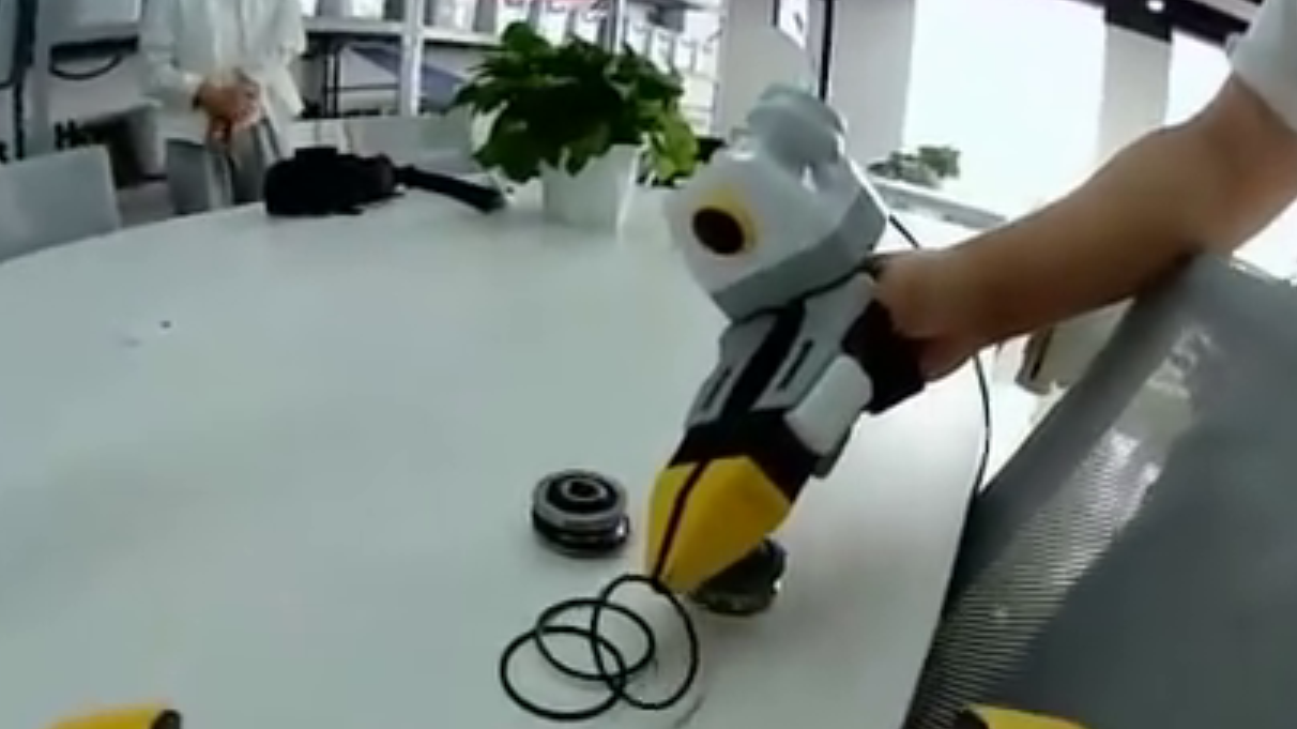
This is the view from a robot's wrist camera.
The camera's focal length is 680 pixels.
Guess how far the wheel at pixel <579, 505> is from the lens. (Unit: mm) Answer in JSON.

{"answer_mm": 289}

How much jaw opening does the wheel at pixel <579, 505> require? (Unit: mm) Answer in JSON.

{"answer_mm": 41}

